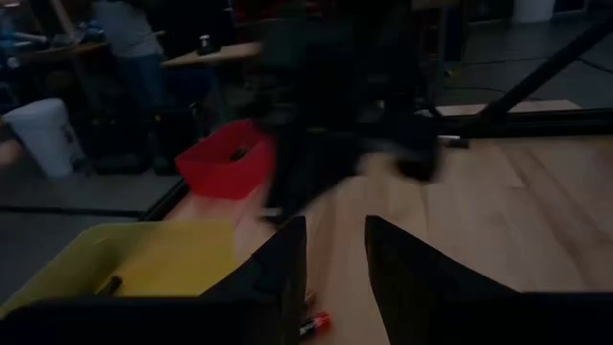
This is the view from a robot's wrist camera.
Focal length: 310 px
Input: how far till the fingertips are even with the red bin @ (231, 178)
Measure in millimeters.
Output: 355
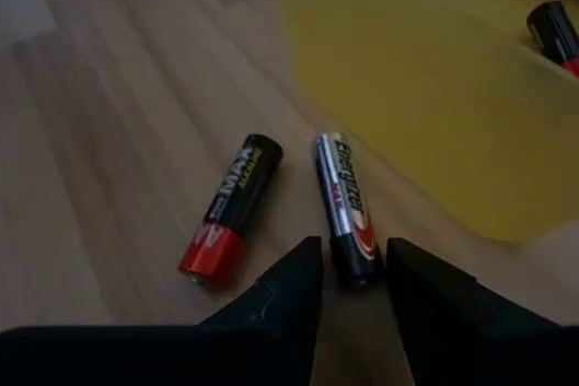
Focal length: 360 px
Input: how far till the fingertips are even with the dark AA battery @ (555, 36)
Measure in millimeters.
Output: 61
